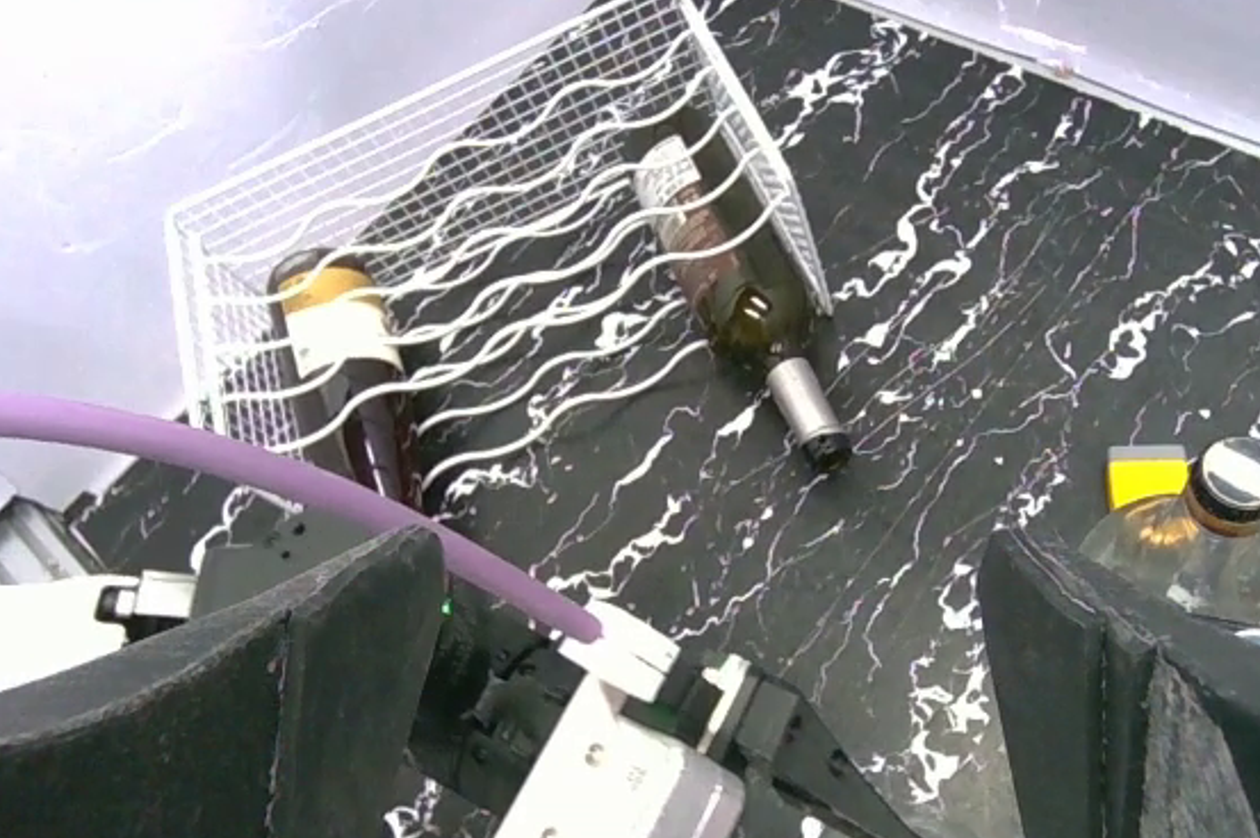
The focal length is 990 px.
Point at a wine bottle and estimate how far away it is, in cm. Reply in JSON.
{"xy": [746, 294], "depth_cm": 62.0}
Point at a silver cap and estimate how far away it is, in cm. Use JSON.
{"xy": [1236, 472], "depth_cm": 31.7}
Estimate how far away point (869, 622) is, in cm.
58.0
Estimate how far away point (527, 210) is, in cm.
78.5
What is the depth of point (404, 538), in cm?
13.6
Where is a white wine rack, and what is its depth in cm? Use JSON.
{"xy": [463, 187], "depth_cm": 81.2}
